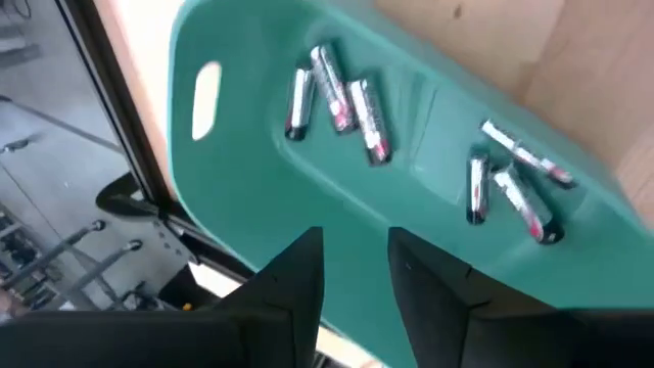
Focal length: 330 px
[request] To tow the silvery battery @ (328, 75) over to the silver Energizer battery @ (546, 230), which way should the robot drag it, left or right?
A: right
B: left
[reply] A: right
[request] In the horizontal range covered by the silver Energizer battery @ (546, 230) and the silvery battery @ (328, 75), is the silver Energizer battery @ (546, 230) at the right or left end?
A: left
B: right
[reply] B: right
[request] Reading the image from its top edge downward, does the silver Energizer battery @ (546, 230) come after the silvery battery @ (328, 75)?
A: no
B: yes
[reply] B: yes
